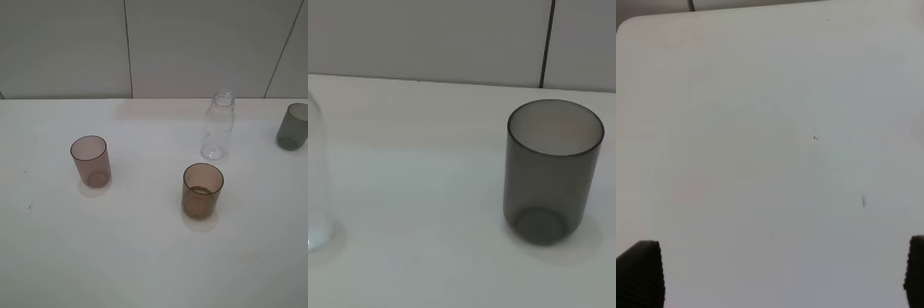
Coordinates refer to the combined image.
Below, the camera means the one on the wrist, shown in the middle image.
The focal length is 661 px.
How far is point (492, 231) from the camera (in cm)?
54.6
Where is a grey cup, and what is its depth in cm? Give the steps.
Location: (552, 170)
Edges: (549, 245), (558, 99)
Size in the image = sqrt((558 - 549)^2 + (245 - 99)^2) = 146 px
Actual size: about 11.6 cm
Depth = focal length * actual size / size in the image = 661 * 11.6 / 146 = 52.5 cm
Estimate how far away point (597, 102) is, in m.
0.688
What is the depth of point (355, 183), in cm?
58.2
